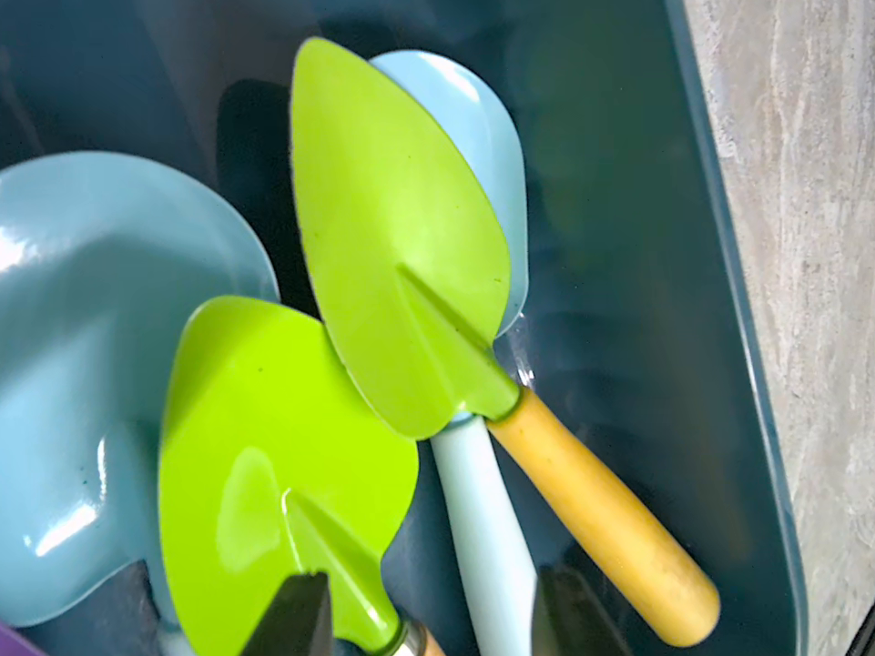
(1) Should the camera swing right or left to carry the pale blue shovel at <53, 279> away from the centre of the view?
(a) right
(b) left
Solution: a
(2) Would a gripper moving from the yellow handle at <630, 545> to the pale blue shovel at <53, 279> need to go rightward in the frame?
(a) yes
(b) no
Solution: b
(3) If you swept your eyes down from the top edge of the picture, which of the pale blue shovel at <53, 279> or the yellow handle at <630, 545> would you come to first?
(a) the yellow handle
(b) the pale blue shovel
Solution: b
